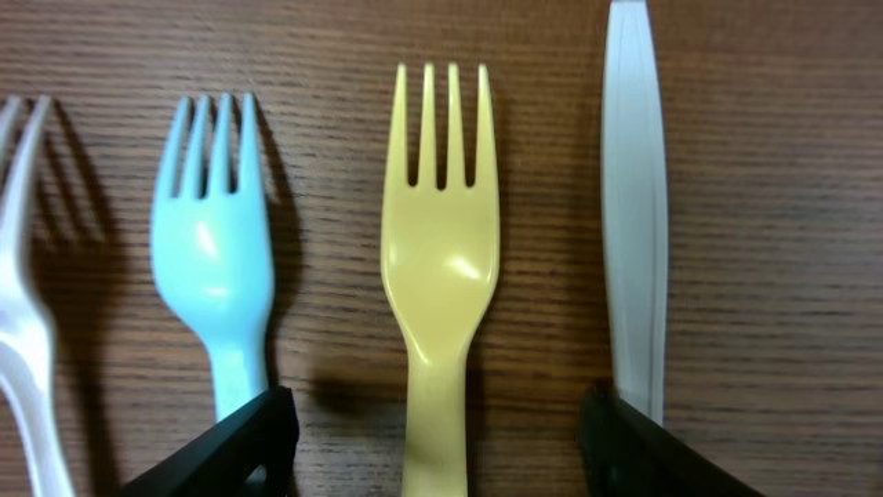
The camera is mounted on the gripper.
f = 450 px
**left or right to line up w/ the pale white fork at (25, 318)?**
left

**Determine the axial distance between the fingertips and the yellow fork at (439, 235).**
1.9cm

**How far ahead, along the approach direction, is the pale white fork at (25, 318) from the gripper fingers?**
0.8cm

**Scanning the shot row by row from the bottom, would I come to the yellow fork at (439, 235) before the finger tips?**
no

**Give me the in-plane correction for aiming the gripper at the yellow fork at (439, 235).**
right by 0.0cm / up by 3.1cm

